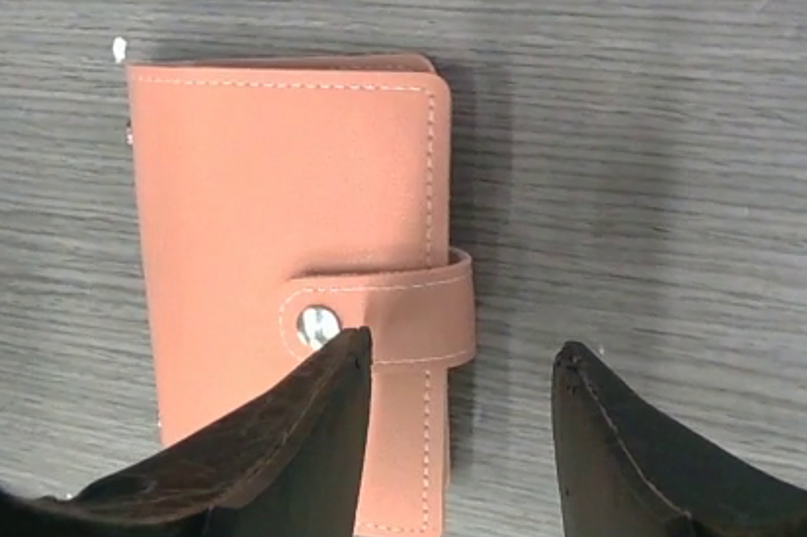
What's the z-distance of the wallet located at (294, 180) from the camera?
[a] 0.24 metres
[b] 0.16 metres
[c] 0.54 metres
[d] 0.36 metres
-> b
Does the end effector need a leftward or rightward shift to align with the wallet?
[a] right
[b] left
-> b
